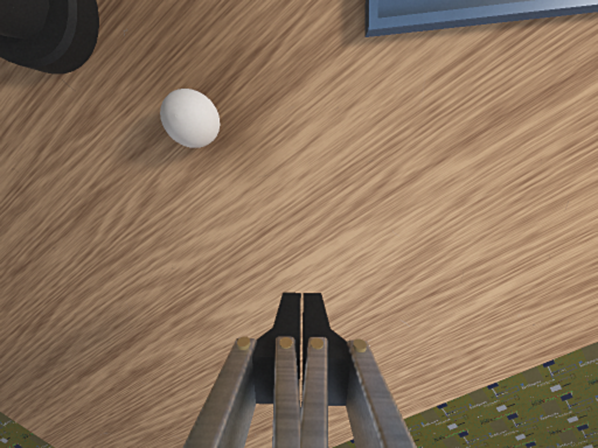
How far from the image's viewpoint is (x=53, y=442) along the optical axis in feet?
1.107

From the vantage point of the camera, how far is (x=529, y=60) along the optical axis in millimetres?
166

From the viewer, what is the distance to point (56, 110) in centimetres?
19.1

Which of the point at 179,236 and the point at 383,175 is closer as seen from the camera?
the point at 383,175

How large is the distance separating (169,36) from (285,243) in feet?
0.610

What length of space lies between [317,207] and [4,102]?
0.908ft

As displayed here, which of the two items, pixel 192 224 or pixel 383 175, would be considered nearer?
pixel 383 175

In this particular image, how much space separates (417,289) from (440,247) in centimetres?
4.8

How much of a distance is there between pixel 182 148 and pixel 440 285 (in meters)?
0.273

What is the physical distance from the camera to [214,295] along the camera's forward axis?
0.243m

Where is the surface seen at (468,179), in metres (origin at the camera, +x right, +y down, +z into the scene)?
(0.144, -0.038, 0.194)

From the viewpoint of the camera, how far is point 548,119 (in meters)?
0.178

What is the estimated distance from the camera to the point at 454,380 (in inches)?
10.46

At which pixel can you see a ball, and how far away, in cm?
(189,118), 15.3 cm

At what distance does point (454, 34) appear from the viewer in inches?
6.44

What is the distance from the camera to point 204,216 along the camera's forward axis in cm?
21.5

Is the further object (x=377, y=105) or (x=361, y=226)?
(x=361, y=226)

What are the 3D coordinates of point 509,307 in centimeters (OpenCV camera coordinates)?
(21.3, 8.4, 23.2)
